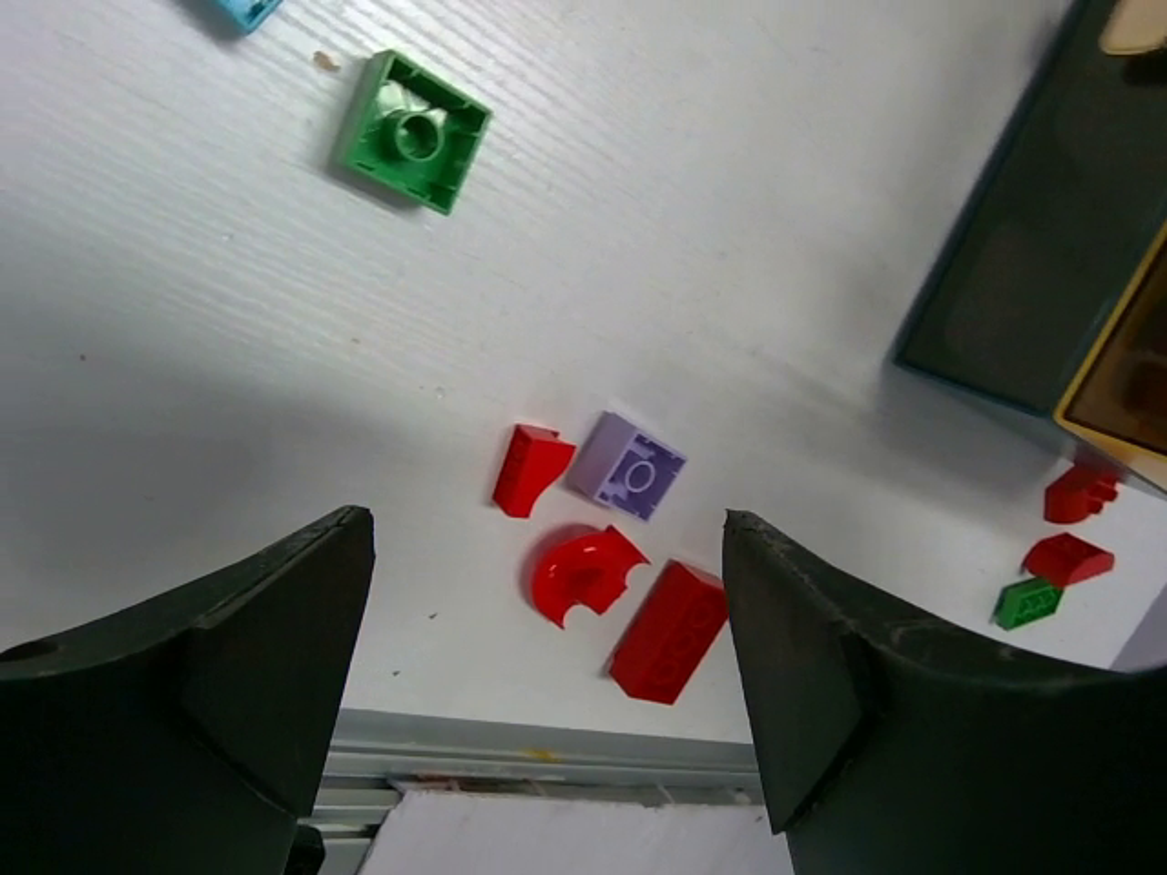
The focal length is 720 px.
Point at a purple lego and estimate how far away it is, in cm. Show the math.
Pixel: (626, 469)
Edge pixels: (584, 445), (664, 492)
Apparent span = sqrt((664 - 584)^2 + (492 - 445)^2) = 93 px
Real span: about 3.8 cm
Depth = focal length * real span / apparent span = 720 * 3.8 / 93 = 29.4 cm
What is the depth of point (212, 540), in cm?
23.2
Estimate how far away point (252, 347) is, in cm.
21.6
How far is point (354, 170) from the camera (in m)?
0.210
